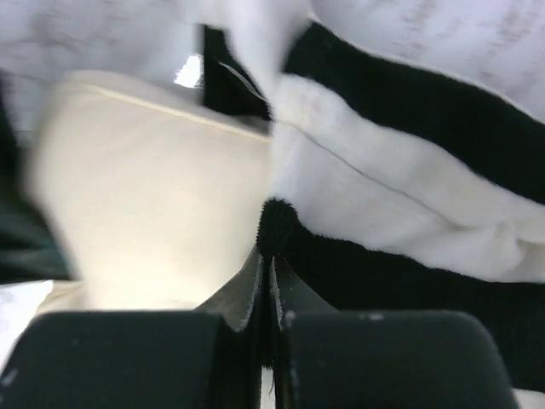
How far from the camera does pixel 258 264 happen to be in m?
0.117

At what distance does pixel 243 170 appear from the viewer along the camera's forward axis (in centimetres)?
17.1

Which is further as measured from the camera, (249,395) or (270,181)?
(270,181)

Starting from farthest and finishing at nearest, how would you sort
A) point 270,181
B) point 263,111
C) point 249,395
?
point 263,111
point 270,181
point 249,395

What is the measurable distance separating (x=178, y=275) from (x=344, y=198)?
0.316 feet

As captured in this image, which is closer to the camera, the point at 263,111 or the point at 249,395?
the point at 249,395

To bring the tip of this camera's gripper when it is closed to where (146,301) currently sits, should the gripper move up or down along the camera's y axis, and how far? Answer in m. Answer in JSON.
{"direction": "down", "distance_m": 0.031}

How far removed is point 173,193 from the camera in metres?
0.172

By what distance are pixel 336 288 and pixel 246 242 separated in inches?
2.30

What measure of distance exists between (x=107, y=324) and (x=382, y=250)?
174 mm

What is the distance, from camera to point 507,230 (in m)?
0.185

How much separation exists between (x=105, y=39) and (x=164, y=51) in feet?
0.130

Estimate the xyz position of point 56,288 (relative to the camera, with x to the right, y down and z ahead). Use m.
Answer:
(-0.131, 0.051, 0.201)

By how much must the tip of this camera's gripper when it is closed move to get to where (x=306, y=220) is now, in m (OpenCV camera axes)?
(0.021, -0.013, 0.029)

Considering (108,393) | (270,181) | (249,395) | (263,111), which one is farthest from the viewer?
(263,111)

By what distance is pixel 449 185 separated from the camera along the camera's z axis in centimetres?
17.9

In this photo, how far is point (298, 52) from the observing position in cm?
16.7

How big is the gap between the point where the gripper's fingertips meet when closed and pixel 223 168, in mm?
51

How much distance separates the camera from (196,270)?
0.172 m

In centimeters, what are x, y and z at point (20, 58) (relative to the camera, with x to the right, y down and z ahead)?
(-16.7, -9.8, 22.0)

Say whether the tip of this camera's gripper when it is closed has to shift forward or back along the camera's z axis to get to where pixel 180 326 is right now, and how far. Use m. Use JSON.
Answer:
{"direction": "back", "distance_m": 0.115}

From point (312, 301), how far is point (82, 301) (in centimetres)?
16.3

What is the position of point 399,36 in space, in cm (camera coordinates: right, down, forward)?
(7.7, -10.1, 19.8)

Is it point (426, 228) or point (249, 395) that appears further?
point (426, 228)

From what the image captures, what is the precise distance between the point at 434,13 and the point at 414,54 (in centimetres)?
2.4

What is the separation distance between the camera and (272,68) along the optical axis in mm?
168

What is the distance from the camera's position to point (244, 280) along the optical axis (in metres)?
0.101
